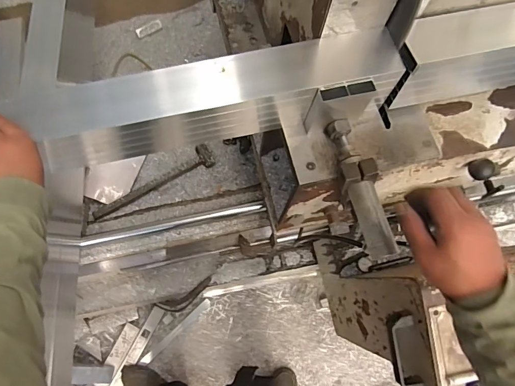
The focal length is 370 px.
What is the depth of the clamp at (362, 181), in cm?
54.0
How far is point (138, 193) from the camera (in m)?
1.029
